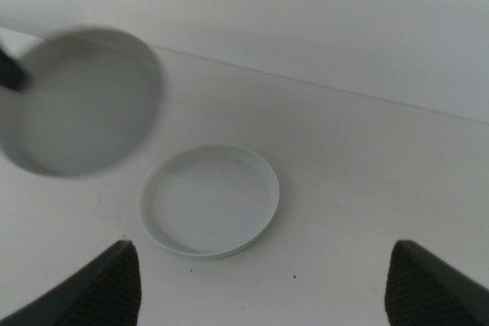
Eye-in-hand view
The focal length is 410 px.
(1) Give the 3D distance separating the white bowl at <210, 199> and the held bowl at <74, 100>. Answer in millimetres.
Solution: Somewhere around 213 millimetres.
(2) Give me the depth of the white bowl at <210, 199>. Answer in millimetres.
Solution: Somewhere near 553 millimetres.
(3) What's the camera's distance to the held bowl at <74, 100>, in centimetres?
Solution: 43.1 centimetres.
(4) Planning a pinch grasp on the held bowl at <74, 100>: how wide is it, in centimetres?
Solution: It's about 13.5 centimetres across.
